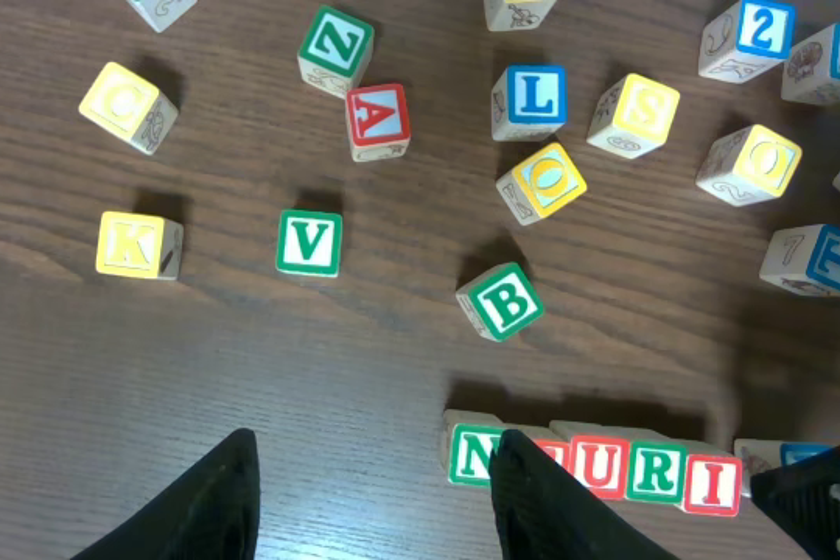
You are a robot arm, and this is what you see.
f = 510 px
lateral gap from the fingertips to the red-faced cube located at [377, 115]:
right by 3 mm
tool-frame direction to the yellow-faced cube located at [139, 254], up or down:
down
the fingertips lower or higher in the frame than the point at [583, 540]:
higher
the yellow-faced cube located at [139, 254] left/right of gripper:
left
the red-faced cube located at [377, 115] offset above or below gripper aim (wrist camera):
up by 35 mm
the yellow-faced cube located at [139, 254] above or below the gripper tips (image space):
above
